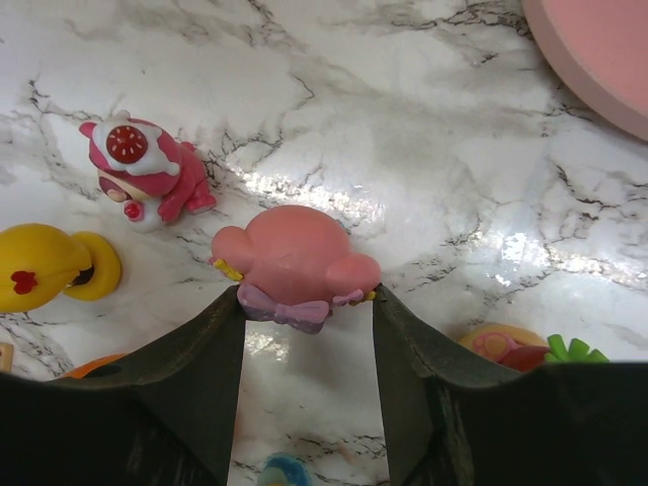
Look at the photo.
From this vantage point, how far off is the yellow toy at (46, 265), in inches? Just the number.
6.3
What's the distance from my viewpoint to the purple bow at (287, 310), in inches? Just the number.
5.0
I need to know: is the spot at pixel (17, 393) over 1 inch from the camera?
yes
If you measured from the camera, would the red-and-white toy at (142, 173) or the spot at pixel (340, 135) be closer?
red-and-white toy at (142, 173)
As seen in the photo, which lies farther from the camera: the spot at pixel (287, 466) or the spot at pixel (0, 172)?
spot at pixel (0, 172)
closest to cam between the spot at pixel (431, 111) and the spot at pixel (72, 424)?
spot at pixel (72, 424)
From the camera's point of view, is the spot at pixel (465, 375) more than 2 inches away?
yes
